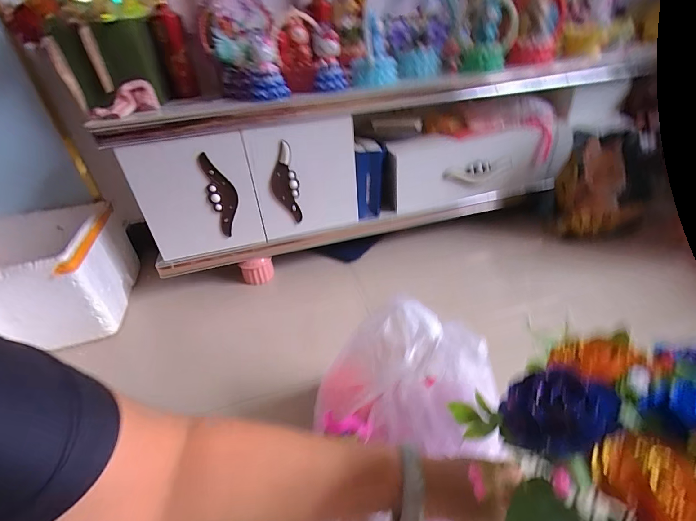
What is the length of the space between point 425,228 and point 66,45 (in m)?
0.939

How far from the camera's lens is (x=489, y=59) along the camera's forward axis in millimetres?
823

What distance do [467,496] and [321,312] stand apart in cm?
80.2

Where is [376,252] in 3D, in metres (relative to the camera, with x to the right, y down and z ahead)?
(0.086, -0.025, 1.034)

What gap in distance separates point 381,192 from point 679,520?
0.862 metres

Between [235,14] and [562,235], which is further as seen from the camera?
[562,235]

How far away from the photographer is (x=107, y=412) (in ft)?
0.765

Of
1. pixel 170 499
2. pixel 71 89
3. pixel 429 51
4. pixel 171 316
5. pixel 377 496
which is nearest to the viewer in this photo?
pixel 170 499

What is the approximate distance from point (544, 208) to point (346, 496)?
3.468 feet

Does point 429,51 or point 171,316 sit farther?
point 171,316

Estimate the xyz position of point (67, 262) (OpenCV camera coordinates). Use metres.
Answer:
(-0.579, 0.004, 0.707)

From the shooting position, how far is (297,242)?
94.6 cm

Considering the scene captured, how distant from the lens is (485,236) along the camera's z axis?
3.598 ft

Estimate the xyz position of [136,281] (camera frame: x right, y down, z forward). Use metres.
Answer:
(-0.634, 0.064, 1.028)

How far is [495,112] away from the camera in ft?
3.105

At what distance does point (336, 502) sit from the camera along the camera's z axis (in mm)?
273

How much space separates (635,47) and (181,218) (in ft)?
4.249

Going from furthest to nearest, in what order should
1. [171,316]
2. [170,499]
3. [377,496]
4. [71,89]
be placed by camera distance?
[171,316] → [71,89] → [377,496] → [170,499]

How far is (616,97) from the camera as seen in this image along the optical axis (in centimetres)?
96.8

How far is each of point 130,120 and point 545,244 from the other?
115.7 centimetres

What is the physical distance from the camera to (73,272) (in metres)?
0.712

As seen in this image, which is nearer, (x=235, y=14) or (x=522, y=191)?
(x=235, y=14)

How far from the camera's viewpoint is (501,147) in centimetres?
96.6
